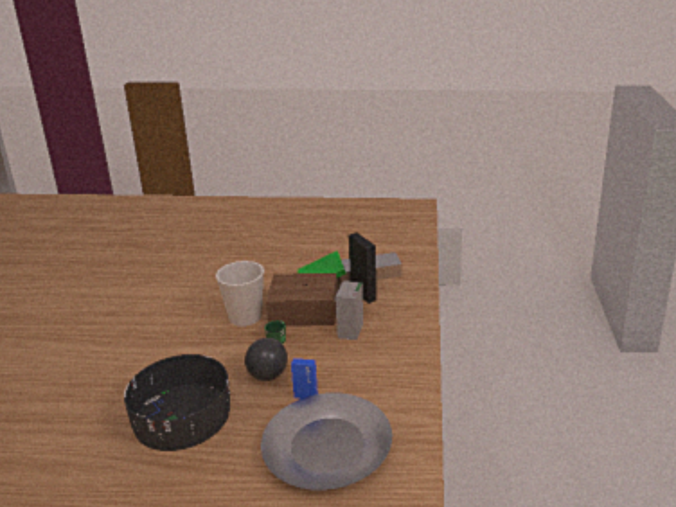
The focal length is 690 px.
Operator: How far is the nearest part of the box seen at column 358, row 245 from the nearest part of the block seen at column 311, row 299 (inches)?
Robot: 1.1
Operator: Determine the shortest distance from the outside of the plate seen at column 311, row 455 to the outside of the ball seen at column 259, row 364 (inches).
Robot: 2.1
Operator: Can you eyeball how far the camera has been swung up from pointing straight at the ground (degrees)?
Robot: 60
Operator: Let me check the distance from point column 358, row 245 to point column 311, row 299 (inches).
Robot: 4.4
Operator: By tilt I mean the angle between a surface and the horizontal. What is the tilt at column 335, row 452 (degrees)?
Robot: 0
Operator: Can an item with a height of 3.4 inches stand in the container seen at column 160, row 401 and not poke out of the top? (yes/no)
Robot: no
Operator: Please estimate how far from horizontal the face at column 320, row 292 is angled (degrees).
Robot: 3
